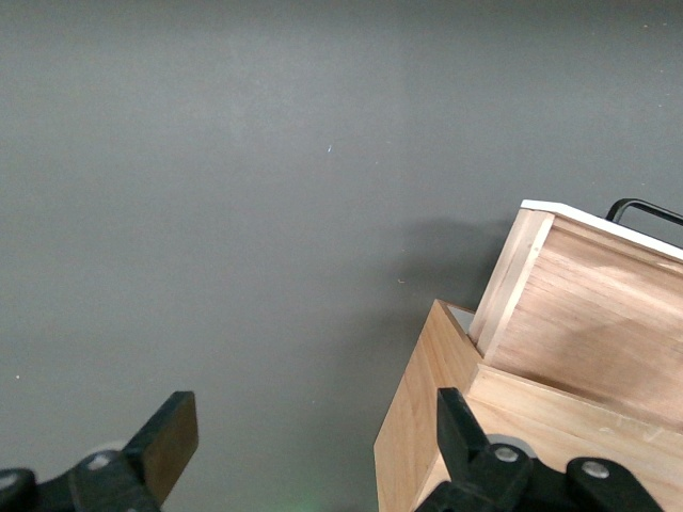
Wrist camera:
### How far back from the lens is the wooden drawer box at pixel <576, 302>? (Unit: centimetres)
45.7

